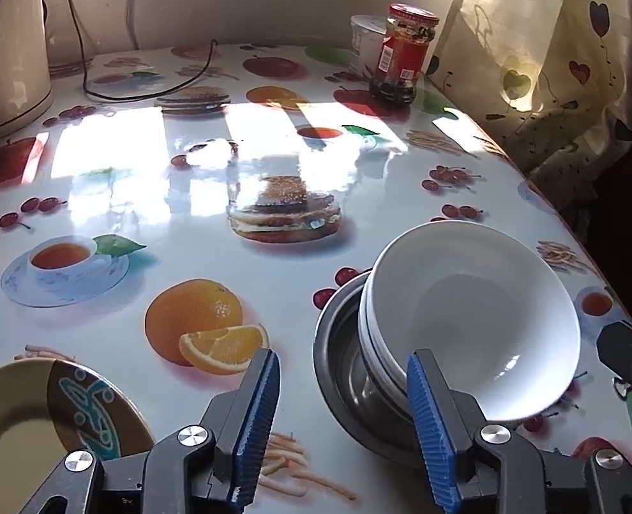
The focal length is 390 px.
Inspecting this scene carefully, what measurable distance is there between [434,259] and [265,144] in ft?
0.818

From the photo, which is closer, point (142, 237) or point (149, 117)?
point (142, 237)

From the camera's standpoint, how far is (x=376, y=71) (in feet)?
1.593

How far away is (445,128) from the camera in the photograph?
48.0 centimetres

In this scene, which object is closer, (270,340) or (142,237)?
(270,340)

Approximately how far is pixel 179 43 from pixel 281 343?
0.564m

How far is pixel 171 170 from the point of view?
1.105 ft

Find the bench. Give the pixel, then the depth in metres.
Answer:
(150, 189), 0.316 metres

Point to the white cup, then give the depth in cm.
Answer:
(364, 36), 49.4 cm

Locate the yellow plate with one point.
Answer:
(3, 445)

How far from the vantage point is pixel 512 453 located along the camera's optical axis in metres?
0.065

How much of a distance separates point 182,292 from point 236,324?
0.045 m

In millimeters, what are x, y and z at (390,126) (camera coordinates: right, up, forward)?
(90, 161, 457)

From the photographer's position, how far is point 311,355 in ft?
0.785

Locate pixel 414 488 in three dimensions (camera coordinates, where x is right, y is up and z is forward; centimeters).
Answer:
(5.4, -13.1, 18.9)

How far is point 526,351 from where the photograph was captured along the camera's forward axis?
177 mm

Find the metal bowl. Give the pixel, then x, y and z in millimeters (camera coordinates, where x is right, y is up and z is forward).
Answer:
(342, 343), at (14, -46, 207)

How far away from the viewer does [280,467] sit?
19.0cm

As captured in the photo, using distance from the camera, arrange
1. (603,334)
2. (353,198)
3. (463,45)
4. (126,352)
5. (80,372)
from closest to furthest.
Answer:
(603,334)
(80,372)
(126,352)
(353,198)
(463,45)

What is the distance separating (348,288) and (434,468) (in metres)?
0.154

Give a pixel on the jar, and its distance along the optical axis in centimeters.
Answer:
(406,52), 43.8 centimeters

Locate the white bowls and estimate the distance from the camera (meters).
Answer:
[470, 317], 0.192 meters

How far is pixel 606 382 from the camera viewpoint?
0.812ft
